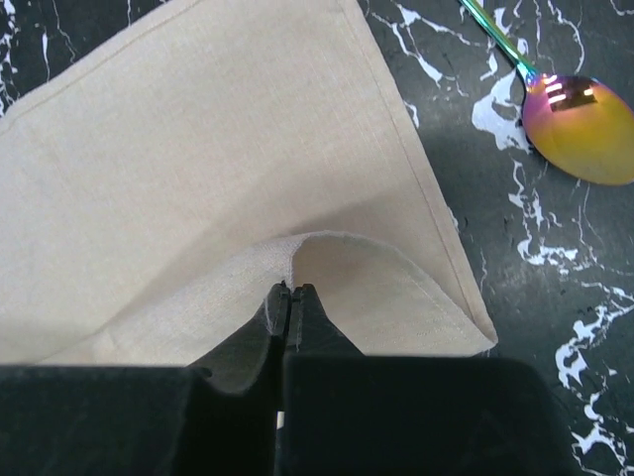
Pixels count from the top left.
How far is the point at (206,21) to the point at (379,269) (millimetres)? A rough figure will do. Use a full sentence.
In the real scene, the point at (206,21) and the point at (379,269) are separated by 186 mm, point to point.
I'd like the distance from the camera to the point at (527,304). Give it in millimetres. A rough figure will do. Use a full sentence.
In camera coordinates, the point at (527,304) has a depth of 252 mm.
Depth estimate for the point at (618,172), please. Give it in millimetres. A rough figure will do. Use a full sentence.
The point at (618,172) lies at roughly 203 mm from the camera.
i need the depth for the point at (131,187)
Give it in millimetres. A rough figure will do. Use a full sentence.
The point at (131,187) is at a depth of 297 mm.
